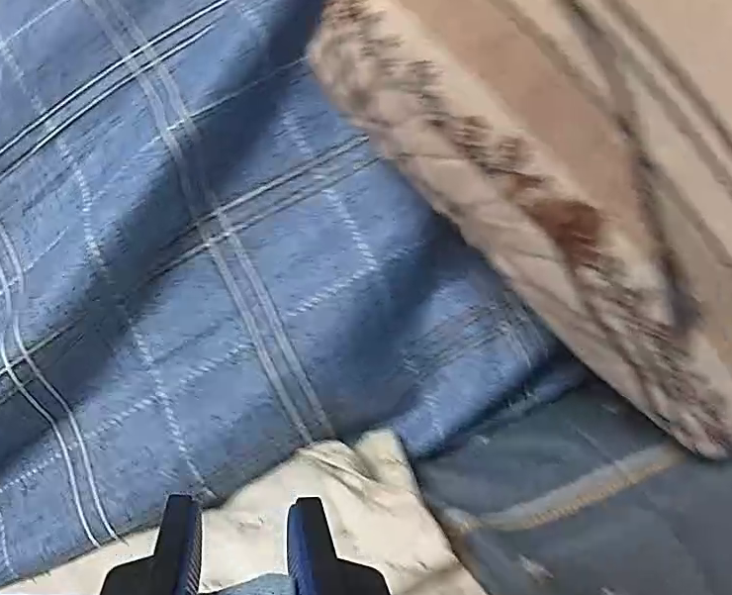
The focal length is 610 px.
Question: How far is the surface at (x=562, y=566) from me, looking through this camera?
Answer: 0.268 meters

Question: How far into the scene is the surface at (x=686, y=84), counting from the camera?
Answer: 0.220 meters

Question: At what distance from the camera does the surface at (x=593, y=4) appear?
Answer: 0.218 meters

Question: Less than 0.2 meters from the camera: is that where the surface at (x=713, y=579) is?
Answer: no

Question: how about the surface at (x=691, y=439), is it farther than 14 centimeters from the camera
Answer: yes

